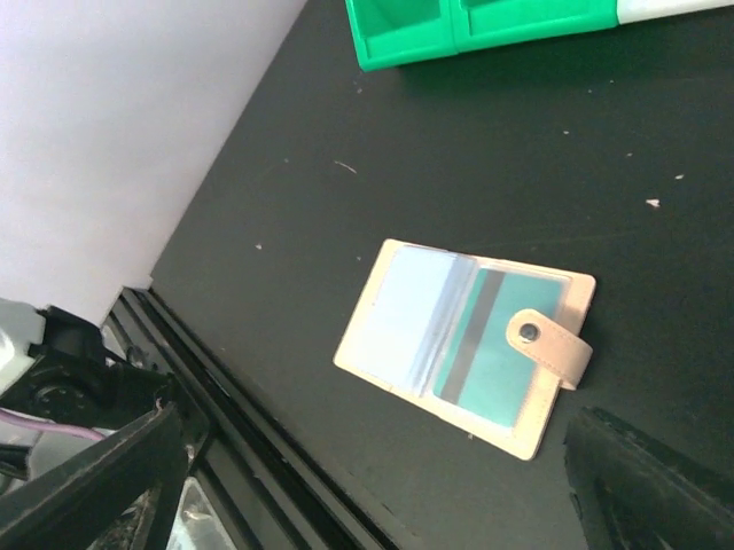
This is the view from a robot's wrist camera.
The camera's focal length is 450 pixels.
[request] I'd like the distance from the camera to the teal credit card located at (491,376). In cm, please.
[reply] 25 cm.
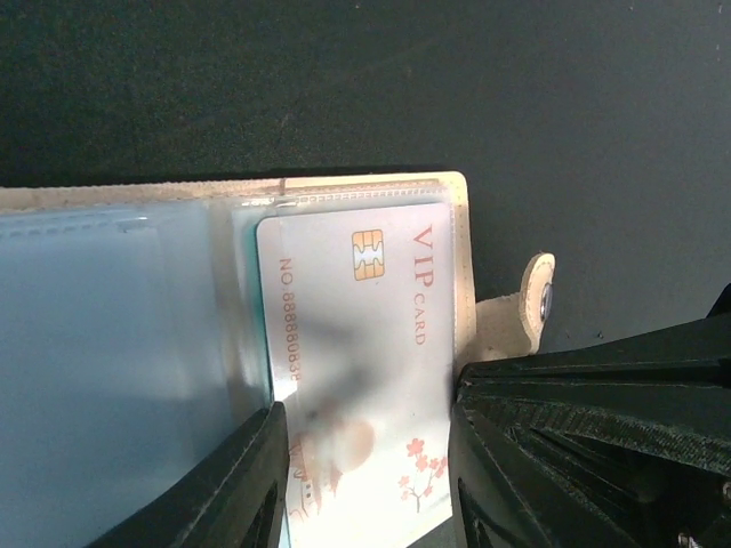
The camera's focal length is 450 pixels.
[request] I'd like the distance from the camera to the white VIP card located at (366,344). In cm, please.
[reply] 11 cm.
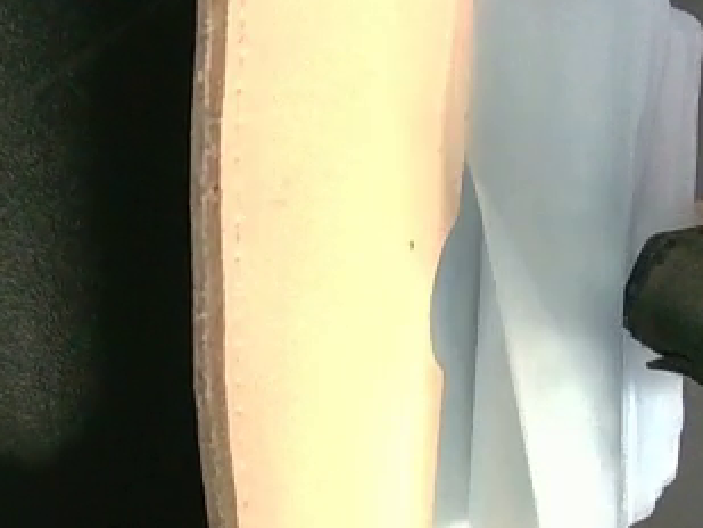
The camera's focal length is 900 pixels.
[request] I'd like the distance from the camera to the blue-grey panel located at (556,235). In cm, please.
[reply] 13 cm.
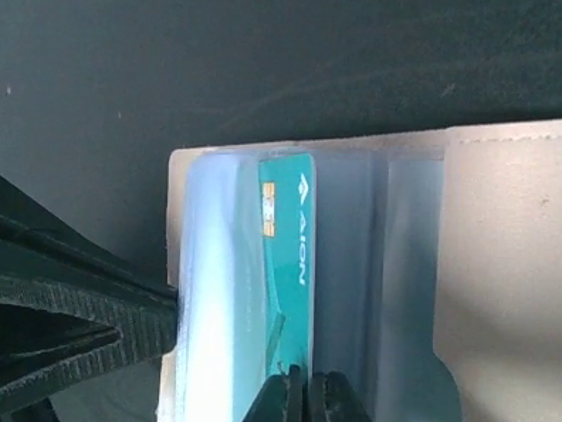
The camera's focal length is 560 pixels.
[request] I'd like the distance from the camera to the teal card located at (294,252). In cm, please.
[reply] 10 cm.
